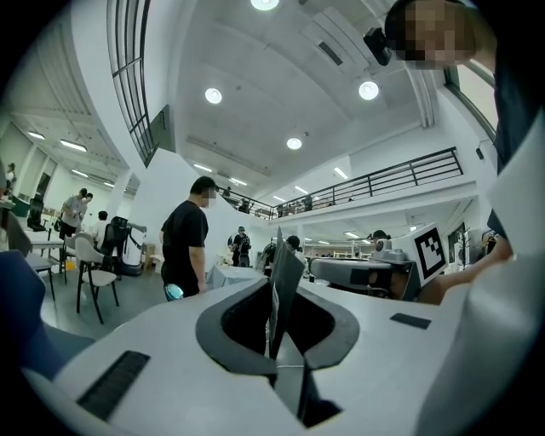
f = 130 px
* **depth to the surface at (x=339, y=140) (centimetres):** 512
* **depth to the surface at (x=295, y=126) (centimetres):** 518
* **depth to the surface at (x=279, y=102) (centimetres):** 419
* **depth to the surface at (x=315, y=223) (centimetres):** 529
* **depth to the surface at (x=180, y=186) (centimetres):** 389
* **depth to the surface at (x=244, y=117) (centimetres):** 501
